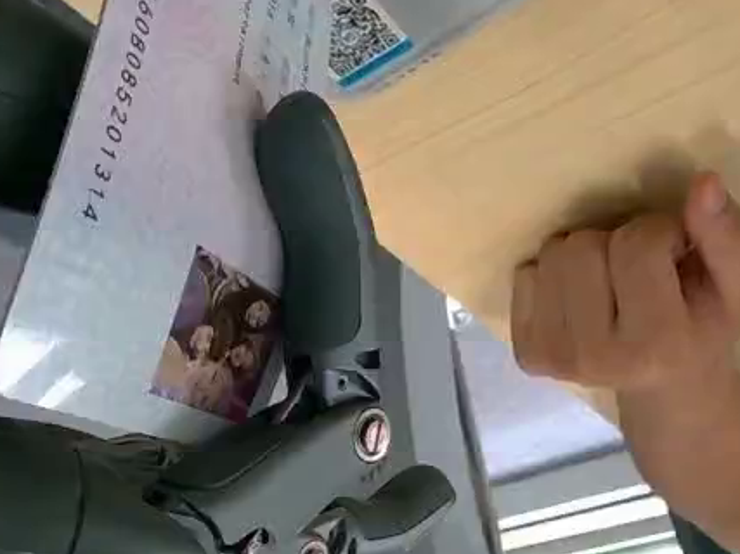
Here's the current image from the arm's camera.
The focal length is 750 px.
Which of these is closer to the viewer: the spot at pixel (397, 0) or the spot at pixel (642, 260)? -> The spot at pixel (397, 0).
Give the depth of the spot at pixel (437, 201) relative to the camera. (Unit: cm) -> ~29.5 cm.
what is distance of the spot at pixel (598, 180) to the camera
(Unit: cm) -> ~29.9 cm.
